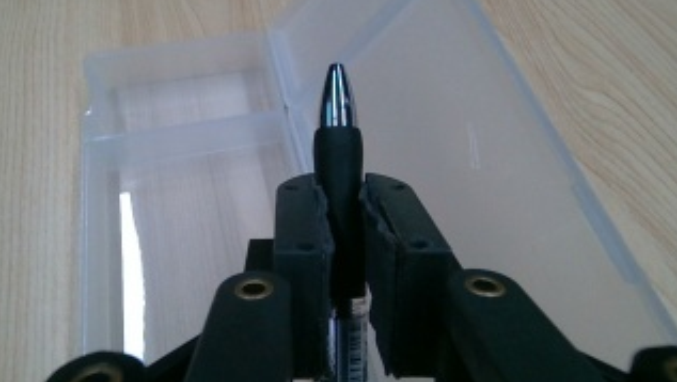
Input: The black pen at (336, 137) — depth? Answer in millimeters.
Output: Approximately 95 mm.
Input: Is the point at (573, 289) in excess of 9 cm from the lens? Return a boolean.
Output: true
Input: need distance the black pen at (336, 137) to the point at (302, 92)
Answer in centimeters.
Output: It's about 10 cm.
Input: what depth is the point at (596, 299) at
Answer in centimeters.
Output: Approximately 16 cm.
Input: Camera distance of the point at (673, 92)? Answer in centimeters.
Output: The point at (673, 92) sits about 22 cm away.
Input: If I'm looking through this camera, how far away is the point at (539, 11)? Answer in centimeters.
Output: 24 cm, roughly.
